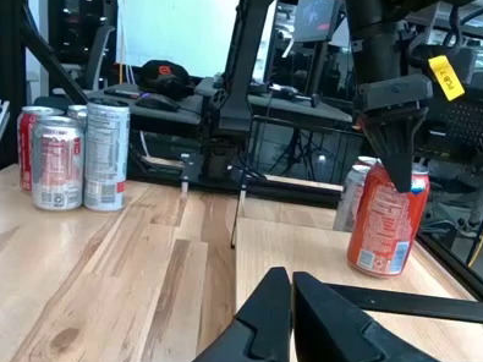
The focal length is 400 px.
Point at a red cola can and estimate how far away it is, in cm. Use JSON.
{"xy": [32, 111], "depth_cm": 55.2}
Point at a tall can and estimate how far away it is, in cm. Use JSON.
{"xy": [391, 209], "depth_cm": 42.0}
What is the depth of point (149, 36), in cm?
296.3
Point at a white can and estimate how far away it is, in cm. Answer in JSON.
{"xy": [105, 119], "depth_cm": 52.8}
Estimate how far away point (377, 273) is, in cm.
44.8
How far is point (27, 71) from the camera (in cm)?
67.3
